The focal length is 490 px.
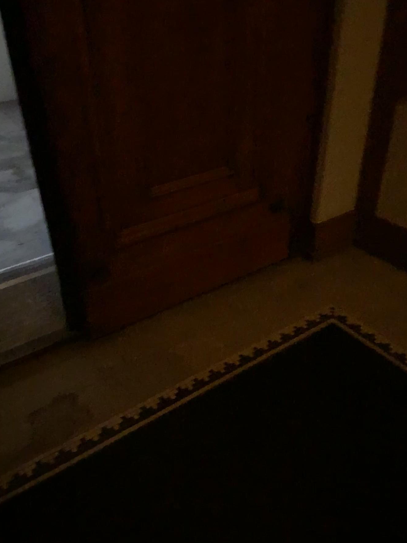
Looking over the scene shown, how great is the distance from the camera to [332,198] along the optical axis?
2599 millimetres

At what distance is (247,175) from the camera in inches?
89.1

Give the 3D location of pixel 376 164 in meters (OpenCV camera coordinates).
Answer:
(0.90, -0.56, 2.53)

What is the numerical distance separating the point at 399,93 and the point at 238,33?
2.99 feet

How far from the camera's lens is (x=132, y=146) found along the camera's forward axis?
6.10 feet

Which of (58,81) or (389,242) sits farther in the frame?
(389,242)

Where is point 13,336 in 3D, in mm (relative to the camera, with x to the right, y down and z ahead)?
(-844, 289, 2171)

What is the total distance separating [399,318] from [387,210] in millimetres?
646

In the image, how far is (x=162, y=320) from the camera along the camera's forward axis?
2.28m

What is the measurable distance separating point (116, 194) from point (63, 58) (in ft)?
1.74

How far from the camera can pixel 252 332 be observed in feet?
7.22

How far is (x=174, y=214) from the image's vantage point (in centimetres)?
213

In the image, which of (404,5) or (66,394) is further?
(404,5)

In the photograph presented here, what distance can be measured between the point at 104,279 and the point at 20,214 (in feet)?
10.4

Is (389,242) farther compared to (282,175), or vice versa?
(389,242)

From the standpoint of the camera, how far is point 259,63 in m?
2.00

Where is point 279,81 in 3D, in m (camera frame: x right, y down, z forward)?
(0.33, -0.83, 2.12)

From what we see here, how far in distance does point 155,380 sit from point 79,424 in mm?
335

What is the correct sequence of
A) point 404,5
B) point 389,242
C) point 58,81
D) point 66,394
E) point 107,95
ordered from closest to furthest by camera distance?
1. point 58,81
2. point 107,95
3. point 66,394
4. point 404,5
5. point 389,242

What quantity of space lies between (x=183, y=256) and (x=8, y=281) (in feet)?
3.43

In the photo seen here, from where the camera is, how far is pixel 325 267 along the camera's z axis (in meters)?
2.63

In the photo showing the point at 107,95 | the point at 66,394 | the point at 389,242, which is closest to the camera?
the point at 107,95

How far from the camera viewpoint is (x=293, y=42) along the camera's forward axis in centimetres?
206
